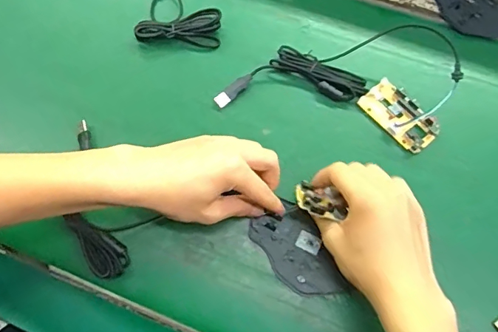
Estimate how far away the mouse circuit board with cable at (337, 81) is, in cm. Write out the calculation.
Edge pixels: (225, 87), (436, 136)
Real size ~ 22.8 cm
Size in the image = sqrt((436 - 225)**2 + (136 - 87)**2) = 217 px
Focal length ~ 450 px
Depth = focal length * real size / size in the image = 450 * 22.8 / 217 = 47.3 cm
